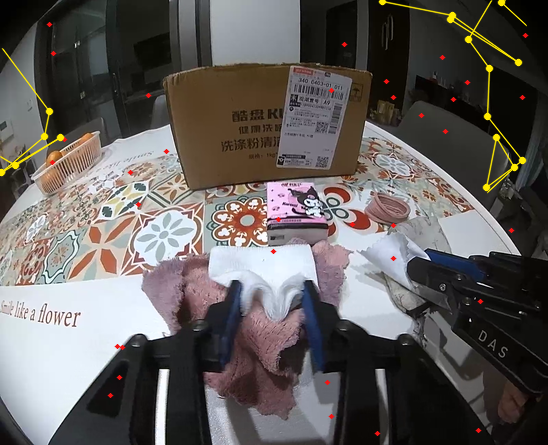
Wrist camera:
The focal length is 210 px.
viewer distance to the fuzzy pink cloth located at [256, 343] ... 10.3 cm
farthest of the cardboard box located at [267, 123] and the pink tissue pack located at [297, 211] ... the cardboard box
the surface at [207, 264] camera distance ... 15.1 cm
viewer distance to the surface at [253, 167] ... 24.4 cm
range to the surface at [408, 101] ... 190.7 cm
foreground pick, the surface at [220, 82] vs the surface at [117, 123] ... the surface at [220, 82]
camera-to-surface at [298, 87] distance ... 17.9 cm
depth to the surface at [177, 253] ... 18.1 cm
